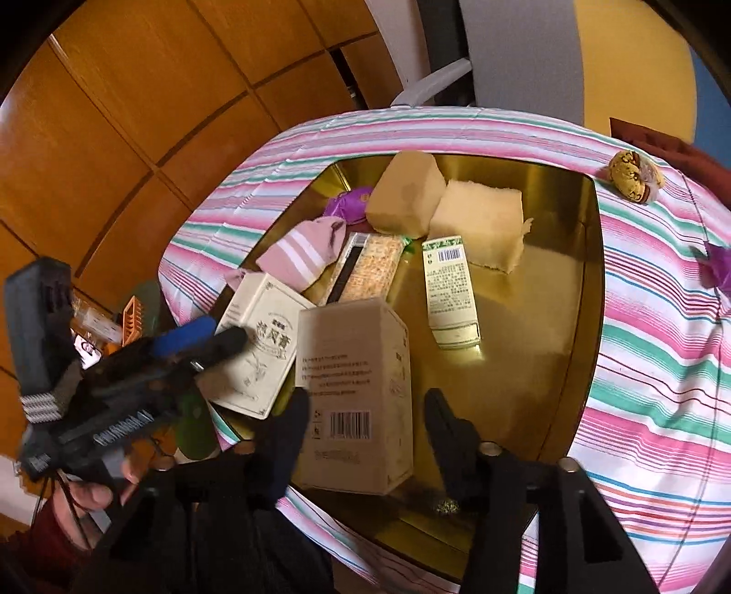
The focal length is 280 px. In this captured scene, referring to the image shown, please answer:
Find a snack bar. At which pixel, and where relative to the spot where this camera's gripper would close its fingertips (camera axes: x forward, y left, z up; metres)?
[373, 267], offset (0.086, -0.006, 0.077)

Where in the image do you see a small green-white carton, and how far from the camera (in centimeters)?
(450,293), 16.7 centimeters

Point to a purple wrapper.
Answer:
(717, 270)

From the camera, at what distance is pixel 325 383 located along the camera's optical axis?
133 millimetres

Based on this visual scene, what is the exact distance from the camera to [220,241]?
396 mm

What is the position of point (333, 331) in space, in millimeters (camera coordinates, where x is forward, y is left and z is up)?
(140, 15, -5)

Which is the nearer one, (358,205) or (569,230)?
(569,230)

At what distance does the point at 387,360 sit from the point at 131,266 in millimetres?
780

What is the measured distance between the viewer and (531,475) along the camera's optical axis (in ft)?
0.21

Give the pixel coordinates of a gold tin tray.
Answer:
[590,274]

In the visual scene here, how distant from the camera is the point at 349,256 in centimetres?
22.6

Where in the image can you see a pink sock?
(302, 251)

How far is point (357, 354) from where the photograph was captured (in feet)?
0.43

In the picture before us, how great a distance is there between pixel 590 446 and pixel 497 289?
128mm

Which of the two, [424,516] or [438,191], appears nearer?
[424,516]

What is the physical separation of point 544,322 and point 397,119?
426mm

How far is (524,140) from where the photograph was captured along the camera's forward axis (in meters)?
0.26

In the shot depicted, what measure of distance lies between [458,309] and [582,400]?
0.09 m

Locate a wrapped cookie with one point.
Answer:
(635,176)

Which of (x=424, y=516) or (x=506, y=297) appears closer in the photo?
(x=424, y=516)

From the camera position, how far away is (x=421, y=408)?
0.17 m

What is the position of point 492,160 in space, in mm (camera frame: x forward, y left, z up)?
(191, -108, 135)

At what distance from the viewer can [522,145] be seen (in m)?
0.25
